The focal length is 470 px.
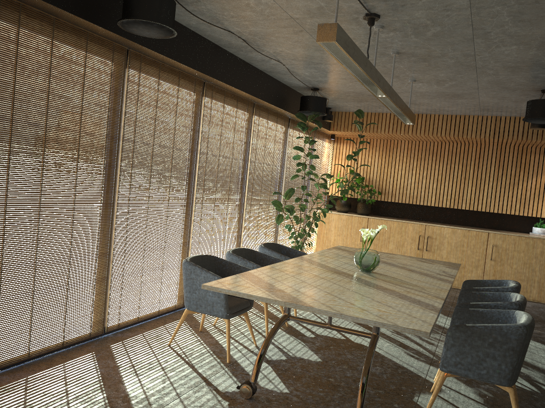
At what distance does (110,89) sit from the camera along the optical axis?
4.76 m

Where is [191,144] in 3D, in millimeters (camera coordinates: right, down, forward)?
(-1054, -777, 6128)

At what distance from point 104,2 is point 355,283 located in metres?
3.50

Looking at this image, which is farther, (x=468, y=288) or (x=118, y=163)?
(x=468, y=288)

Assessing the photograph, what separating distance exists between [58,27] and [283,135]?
17.2ft

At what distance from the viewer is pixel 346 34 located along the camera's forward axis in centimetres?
361

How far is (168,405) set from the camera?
3.71 meters

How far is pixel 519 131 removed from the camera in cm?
882

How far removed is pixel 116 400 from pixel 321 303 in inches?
70.0

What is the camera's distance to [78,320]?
471cm

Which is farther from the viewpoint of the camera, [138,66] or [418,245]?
[418,245]

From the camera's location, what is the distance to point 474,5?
4.02m

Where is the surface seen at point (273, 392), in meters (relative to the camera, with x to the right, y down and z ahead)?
(0.01, 1.65, 4.12)

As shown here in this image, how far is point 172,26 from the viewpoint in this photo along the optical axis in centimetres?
416

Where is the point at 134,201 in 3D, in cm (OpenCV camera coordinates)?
(-154, -3, 527)

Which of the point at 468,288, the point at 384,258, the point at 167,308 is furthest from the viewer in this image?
the point at 384,258

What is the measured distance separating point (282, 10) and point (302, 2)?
31cm

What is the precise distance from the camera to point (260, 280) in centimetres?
429

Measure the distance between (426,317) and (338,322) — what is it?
9.93 feet

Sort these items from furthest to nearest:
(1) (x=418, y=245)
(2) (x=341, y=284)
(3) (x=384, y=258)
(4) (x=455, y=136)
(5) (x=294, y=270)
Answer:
(1) (x=418, y=245) > (4) (x=455, y=136) > (3) (x=384, y=258) > (5) (x=294, y=270) > (2) (x=341, y=284)

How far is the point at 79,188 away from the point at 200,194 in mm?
2097

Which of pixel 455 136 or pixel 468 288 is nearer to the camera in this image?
pixel 468 288

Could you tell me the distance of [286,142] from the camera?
8898mm
